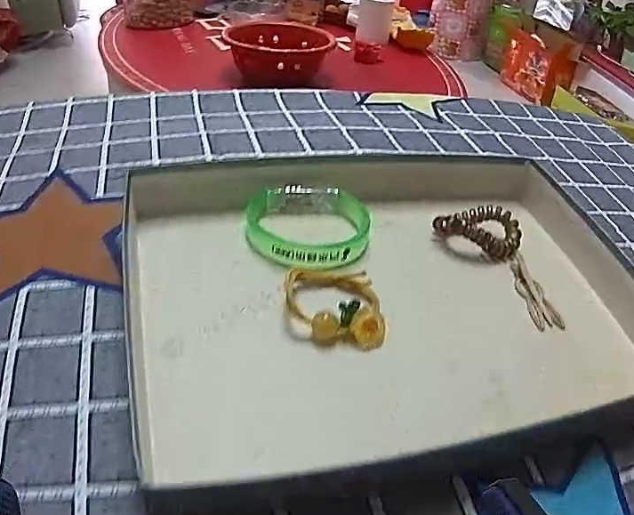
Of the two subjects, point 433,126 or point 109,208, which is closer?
point 109,208

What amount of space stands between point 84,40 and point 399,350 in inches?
104.50

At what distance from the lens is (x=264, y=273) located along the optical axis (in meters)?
0.30

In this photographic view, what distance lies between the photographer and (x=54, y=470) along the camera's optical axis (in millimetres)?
194

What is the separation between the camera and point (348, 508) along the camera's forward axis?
0.660 ft

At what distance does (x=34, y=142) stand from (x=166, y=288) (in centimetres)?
23.2

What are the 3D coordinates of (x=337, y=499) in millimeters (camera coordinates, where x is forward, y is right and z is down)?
(204, 10, 96)

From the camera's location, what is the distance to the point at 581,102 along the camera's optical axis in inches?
72.50

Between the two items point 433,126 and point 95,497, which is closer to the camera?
point 95,497

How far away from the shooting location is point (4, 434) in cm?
20.3

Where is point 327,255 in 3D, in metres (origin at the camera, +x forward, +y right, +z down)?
(0.301, 0.006, -0.001)

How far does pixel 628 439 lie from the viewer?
242 mm

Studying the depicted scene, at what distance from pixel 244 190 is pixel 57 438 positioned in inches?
7.55

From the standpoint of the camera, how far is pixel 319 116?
486mm

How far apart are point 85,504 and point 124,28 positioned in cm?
113.2

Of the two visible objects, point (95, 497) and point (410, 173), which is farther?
point (410, 173)

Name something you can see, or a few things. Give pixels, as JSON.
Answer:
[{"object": "yellow band", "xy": [333, 310]}]

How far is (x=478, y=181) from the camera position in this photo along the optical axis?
38.9 cm
